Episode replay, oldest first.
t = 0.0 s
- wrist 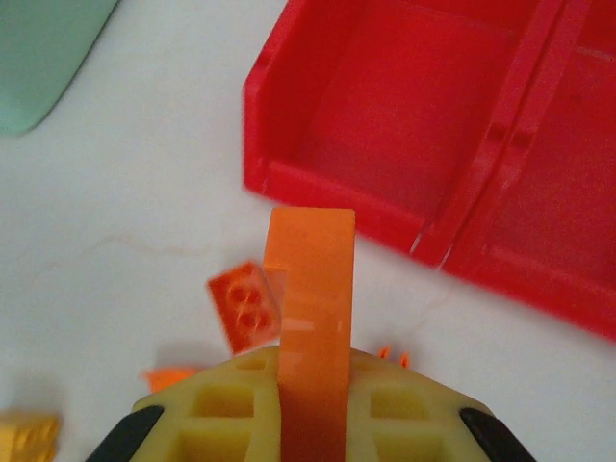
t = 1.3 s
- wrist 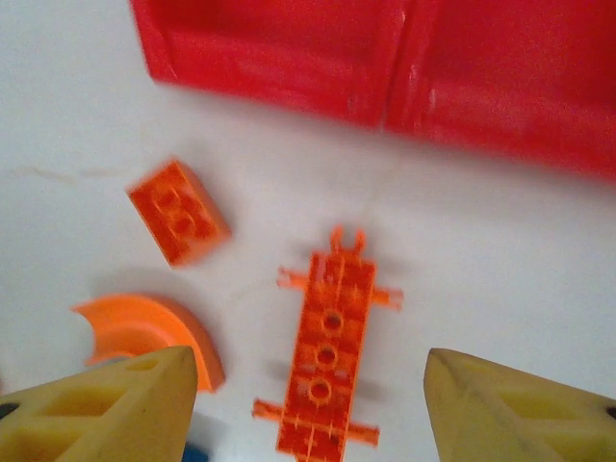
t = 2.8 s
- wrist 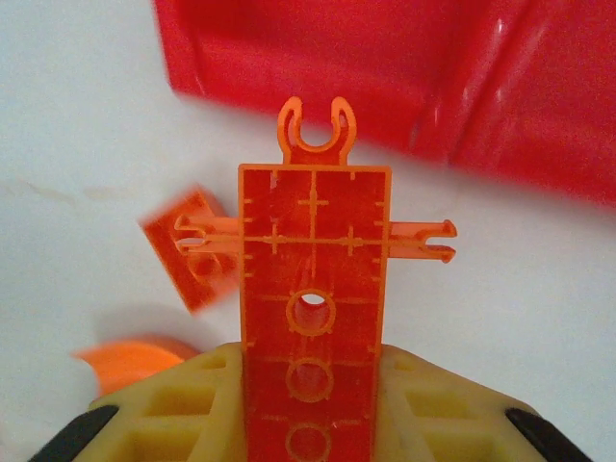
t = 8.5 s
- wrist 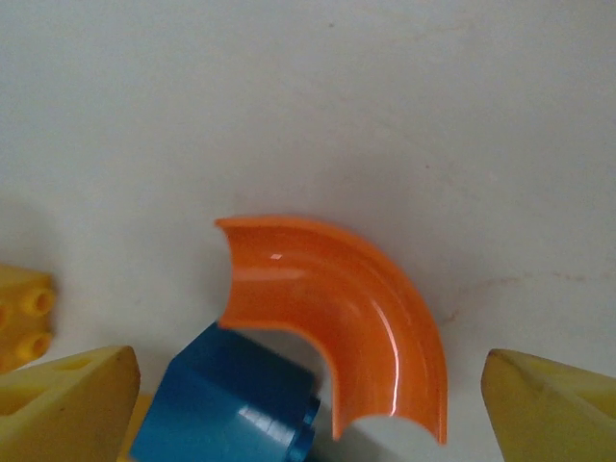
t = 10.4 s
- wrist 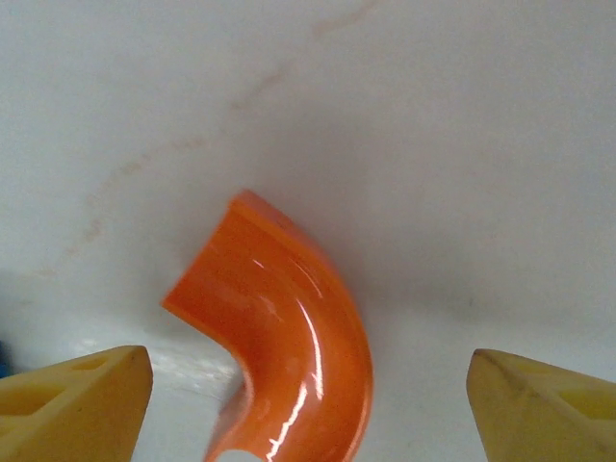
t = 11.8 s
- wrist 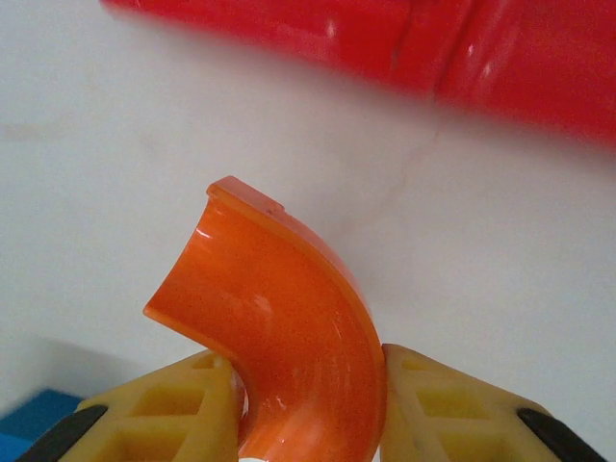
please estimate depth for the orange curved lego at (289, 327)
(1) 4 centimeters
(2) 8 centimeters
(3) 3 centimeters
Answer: (2) 8 centimeters
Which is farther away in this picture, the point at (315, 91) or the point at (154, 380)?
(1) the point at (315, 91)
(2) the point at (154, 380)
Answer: (1) the point at (315, 91)
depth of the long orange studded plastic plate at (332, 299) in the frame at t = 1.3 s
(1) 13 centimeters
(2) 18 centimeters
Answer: (2) 18 centimeters
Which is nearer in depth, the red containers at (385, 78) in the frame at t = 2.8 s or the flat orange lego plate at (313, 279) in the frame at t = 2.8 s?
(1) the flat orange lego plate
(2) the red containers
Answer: (1) the flat orange lego plate
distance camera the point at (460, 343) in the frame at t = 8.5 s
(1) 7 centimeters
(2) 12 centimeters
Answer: (2) 12 centimeters
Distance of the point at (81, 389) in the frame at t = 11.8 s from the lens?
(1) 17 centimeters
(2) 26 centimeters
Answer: (1) 17 centimeters
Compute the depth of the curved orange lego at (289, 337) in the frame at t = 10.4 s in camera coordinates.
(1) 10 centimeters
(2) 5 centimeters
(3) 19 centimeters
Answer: (1) 10 centimeters
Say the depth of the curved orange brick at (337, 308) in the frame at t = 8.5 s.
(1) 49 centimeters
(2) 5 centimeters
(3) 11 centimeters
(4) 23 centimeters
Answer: (3) 11 centimeters
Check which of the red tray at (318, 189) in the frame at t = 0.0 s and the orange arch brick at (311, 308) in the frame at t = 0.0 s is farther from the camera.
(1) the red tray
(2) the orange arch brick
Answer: (1) the red tray
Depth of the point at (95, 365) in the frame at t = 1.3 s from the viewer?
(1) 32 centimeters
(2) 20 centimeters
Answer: (2) 20 centimeters
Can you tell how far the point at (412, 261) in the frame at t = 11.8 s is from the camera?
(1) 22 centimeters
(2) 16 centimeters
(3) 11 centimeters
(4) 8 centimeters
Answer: (2) 16 centimeters
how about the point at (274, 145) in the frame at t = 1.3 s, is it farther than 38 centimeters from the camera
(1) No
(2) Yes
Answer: (1) No
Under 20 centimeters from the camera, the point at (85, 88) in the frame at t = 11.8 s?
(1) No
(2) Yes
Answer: (2) Yes
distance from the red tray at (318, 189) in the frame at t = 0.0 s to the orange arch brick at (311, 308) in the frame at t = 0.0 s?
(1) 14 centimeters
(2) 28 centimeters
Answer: (1) 14 centimeters
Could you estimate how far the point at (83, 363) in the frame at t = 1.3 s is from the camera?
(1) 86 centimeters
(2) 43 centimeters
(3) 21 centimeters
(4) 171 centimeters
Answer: (3) 21 centimeters
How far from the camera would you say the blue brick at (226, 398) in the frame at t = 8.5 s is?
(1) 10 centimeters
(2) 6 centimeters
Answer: (1) 10 centimeters
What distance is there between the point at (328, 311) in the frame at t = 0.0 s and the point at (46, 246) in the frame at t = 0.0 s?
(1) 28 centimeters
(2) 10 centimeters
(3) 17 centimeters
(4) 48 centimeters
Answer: (1) 28 centimeters
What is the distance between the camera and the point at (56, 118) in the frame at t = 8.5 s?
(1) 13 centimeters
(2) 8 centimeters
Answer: (1) 13 centimeters
